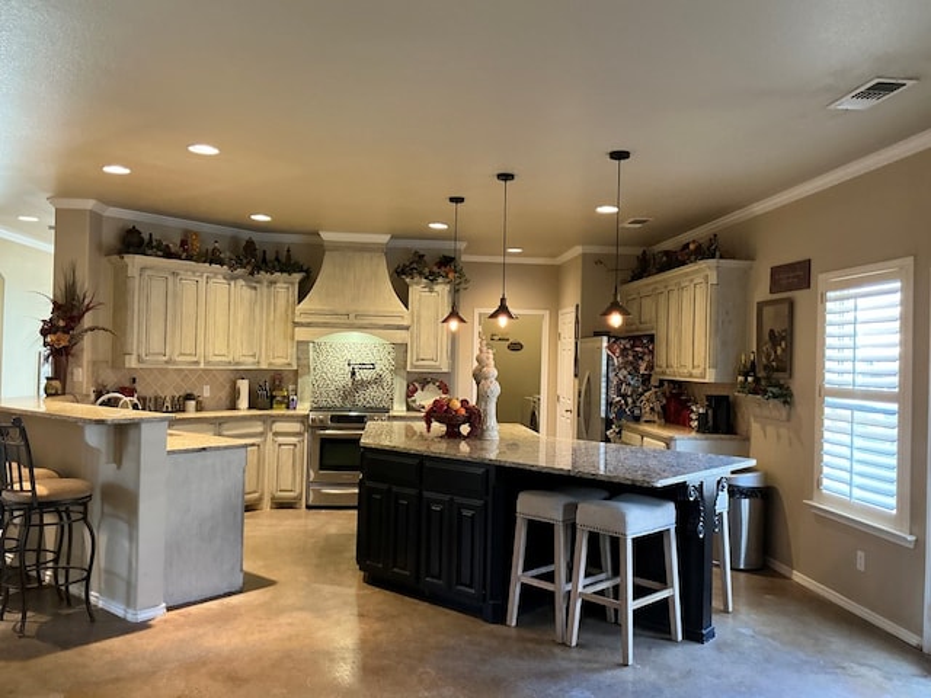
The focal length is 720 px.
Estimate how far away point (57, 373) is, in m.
6.037
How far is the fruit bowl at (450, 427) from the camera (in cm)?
484.8
